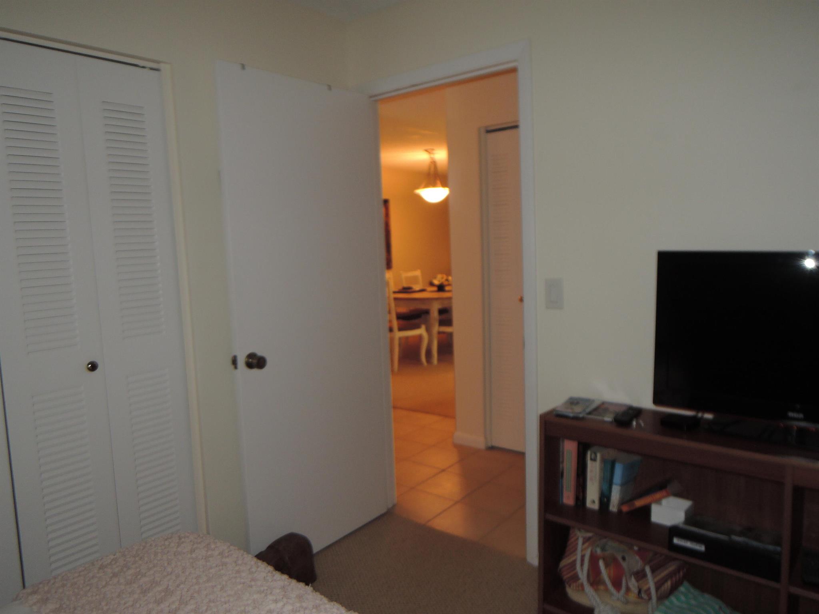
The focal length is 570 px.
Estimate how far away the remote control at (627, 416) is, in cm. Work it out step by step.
Edges: (616, 425), (639, 408)
Actual size across the line of sight ≈ 9.8 cm
Size in the image = √((639 − 616)² + (425 − 408)²) = 29 px
Depth = focal length × actual size / size in the image = 570 × 9.8 / 29 = 192.6 cm
